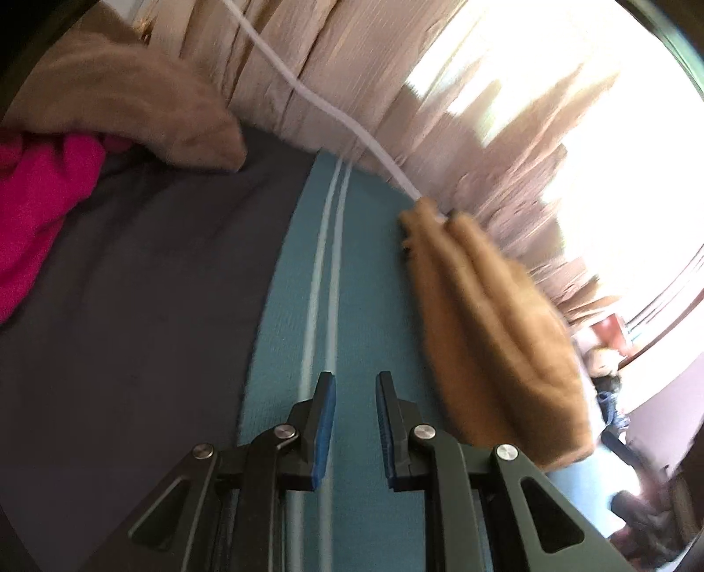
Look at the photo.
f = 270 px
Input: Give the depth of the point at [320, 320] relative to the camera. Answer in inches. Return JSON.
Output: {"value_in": 6.3}
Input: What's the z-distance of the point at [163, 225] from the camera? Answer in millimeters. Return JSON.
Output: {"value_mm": 142}
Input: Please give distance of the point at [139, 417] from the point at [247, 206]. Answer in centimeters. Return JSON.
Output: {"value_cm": 17.0}
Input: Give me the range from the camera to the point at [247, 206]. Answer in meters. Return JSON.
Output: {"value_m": 0.194}
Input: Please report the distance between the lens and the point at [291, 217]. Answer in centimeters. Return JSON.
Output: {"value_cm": 21.0}
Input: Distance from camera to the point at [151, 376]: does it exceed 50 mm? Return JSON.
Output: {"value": true}
